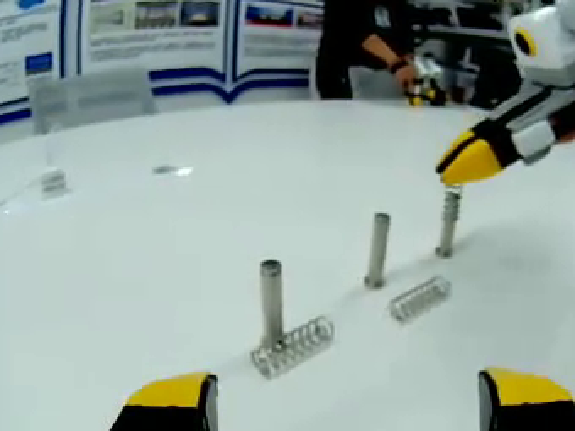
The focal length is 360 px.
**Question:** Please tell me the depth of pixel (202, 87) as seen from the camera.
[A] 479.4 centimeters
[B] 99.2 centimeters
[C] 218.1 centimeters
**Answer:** [C] 218.1 centimeters

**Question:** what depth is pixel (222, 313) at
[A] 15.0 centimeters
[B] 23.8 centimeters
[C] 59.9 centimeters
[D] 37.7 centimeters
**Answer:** [B] 23.8 centimeters

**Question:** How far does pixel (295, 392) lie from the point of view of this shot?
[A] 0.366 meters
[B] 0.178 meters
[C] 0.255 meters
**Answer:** [B] 0.178 meters

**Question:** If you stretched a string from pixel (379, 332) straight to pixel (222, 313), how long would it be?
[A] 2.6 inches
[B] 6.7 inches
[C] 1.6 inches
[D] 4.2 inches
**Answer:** [D] 4.2 inches

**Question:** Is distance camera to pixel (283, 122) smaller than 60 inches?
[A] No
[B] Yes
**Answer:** [B] Yes

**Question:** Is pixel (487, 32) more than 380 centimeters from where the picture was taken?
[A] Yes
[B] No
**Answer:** [B] No

